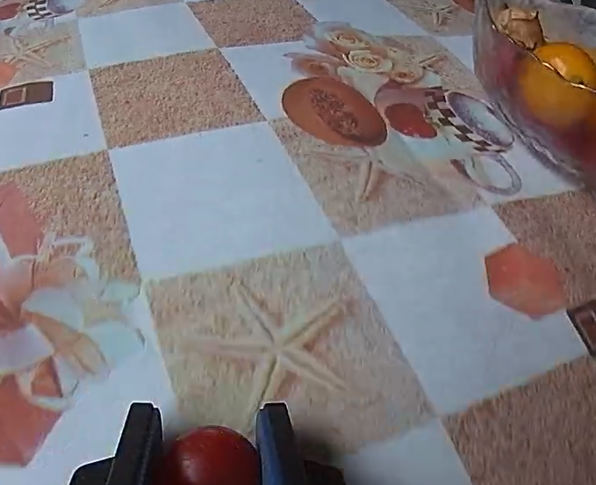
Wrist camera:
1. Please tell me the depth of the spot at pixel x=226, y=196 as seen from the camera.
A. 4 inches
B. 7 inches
B. 7 inches
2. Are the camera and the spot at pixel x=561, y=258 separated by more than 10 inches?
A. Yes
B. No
B. No
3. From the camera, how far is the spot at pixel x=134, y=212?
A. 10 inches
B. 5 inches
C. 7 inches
C. 7 inches
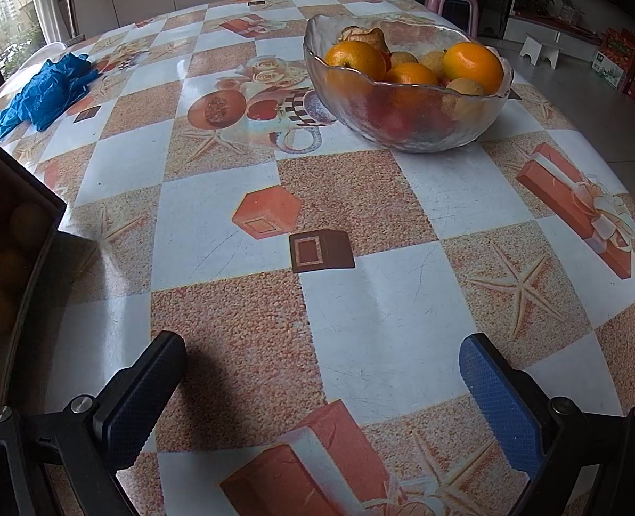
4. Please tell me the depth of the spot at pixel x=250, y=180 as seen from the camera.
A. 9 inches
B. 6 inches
B. 6 inches
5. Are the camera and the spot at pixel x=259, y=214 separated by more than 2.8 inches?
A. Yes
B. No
A. Yes
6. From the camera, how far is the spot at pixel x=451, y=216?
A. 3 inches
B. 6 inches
B. 6 inches
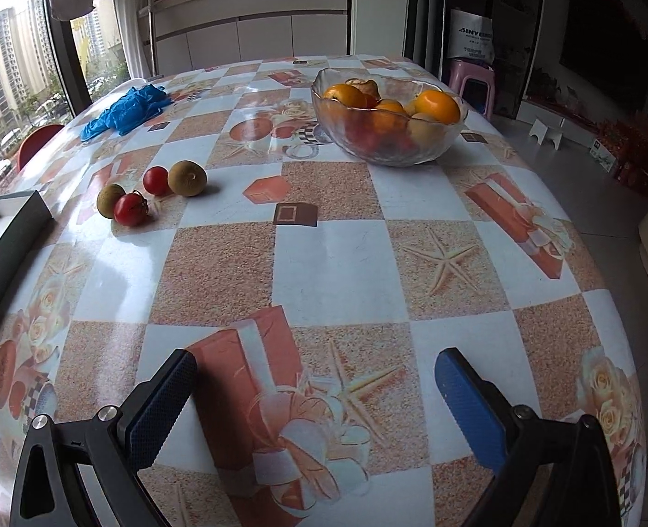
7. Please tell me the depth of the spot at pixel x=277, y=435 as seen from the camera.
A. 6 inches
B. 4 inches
B. 4 inches
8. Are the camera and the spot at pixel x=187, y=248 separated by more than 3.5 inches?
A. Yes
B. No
A. Yes
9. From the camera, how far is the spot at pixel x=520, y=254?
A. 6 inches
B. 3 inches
A. 6 inches
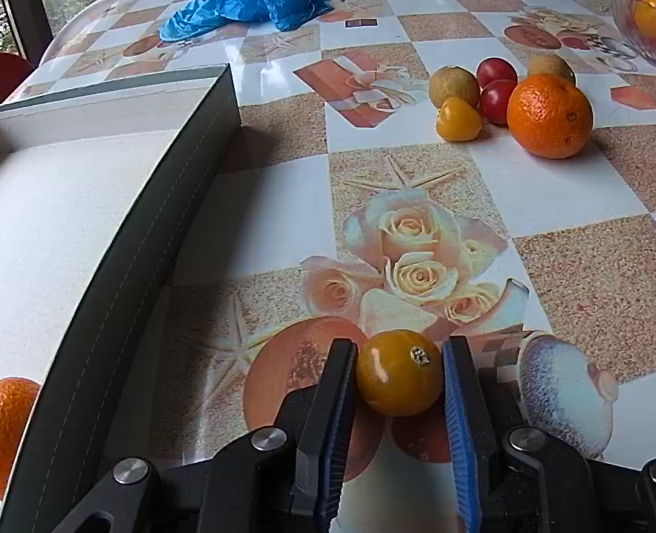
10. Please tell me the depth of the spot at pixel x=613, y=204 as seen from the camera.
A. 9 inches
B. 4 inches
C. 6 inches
C. 6 inches
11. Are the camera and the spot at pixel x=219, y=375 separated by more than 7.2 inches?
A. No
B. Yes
A. No
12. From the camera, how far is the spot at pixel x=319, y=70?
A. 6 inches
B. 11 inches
B. 11 inches
